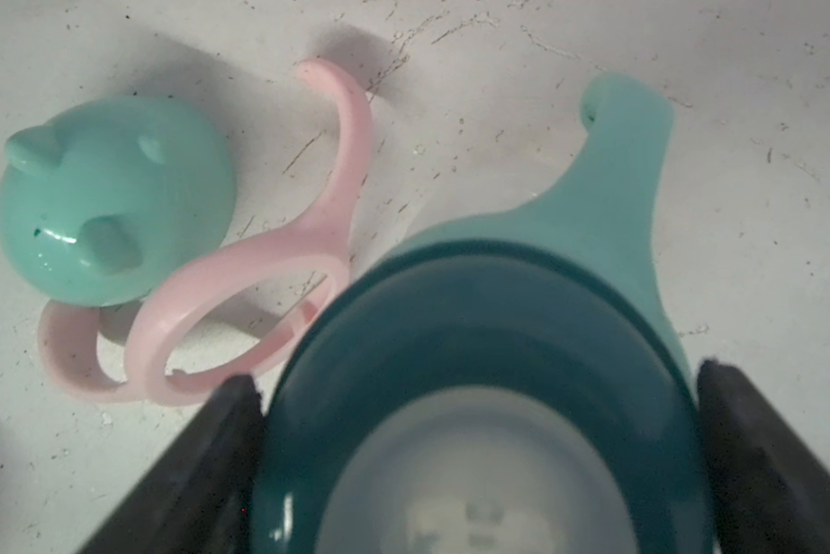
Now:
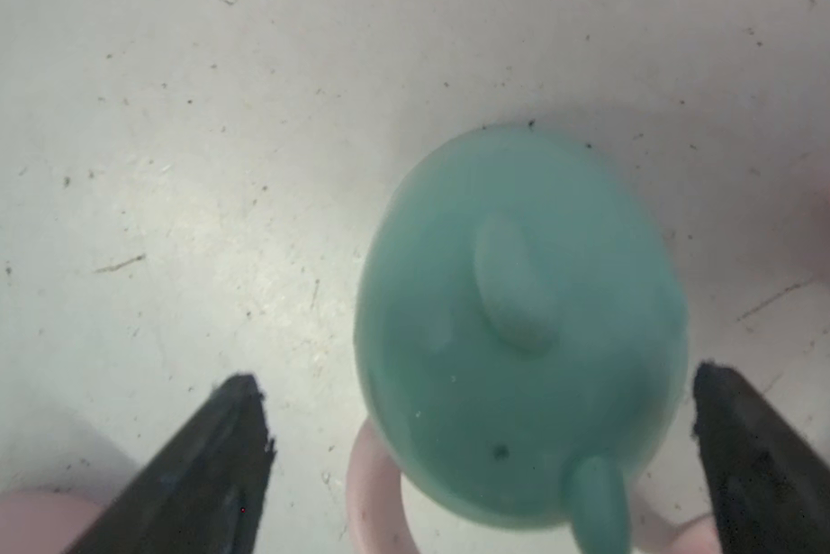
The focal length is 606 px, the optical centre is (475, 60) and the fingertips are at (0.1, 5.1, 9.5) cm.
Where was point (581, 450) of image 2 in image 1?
[92, 219]
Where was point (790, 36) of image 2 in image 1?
out of view
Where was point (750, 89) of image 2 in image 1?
[254, 34]
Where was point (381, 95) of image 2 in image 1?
[44, 106]
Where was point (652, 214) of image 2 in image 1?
[217, 125]
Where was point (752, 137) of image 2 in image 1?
[262, 61]
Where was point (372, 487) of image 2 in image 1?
[51, 328]
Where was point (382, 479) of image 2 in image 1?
[59, 323]
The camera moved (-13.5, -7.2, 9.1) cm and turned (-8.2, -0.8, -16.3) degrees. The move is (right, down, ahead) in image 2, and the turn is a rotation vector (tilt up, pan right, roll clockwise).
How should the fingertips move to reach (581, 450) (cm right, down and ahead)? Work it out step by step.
In image 1: (92, 219)
Lens distortion: small
Without the rotation = (92, 219) rotated by (8.2, 0.8, 16.3) degrees = (92, 20)
Shift in x = 92 - 581 = -489 px
Pixels from centre = 92 - 475 = -383 px
Depth = (focal length · move right - pixels from centre · move ahead) / shift = (606 · (-13.5) - (-383) · 9.1) / (-489) = (-8181 - (-3485.3)) / (-489) = -4695.7 / (-489) = 9.6 cm
Right of the camera ≈ 1.7 cm
Down from the camera ≈ 5.8 cm
From the fingertips = (right, down, depth) - fingertips = (1.7, 5.8, 9.6) - (0.1, 5.1, 9.5) = (1.6, 0.7, 0.1) cm
Between the fingers? yes
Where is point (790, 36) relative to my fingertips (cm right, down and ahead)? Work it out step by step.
In image 1: out of view, so can't triangulate
Depth by eye ≈ 13.9 cm
Right of the camera = (x - centre x) · depth / focal length = (790 - 475) · 13.9 / 606 = 7.2 cm
Down from the camera = (y - centre y) · depth / focal length = (36 - 60) · 13.9 / 606 = -0.6 cm
From the fingertips = (right, down, depth) - fingertips = (7.2, -0.6, 13.9) - (0.1, 5.1, 9.5) = (7.1, -5.7, 4.4) cm
Between the fingers? no
